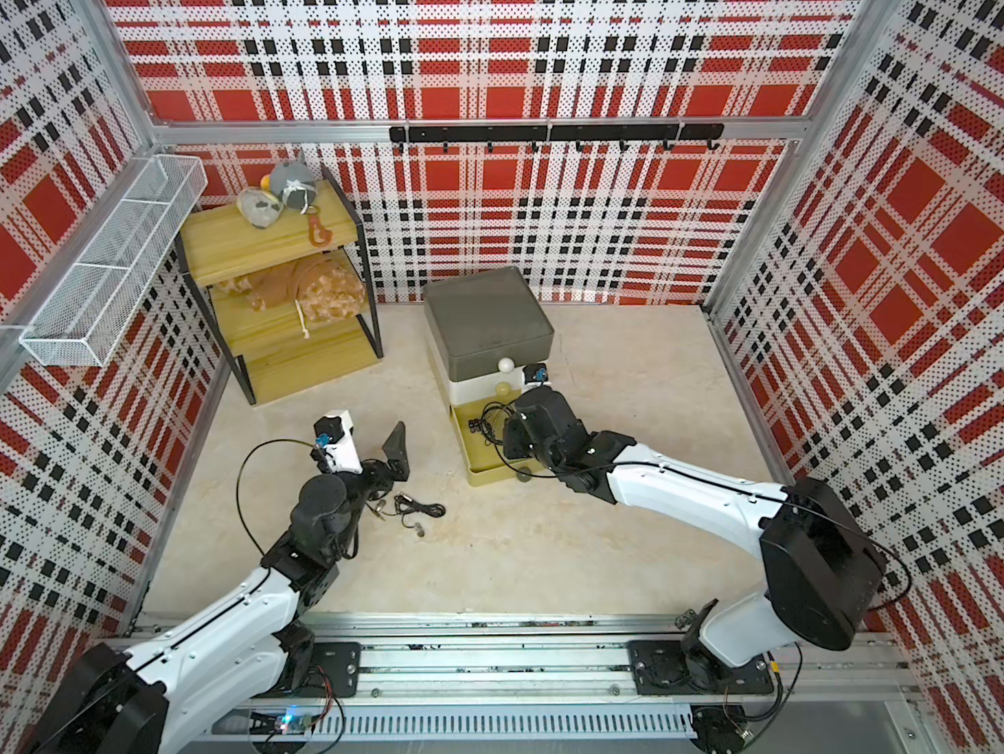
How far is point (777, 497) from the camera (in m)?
0.475
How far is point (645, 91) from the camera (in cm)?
88.1
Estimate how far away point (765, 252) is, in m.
1.093
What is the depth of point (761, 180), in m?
1.018
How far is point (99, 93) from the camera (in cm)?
80.8
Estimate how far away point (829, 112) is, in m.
0.873
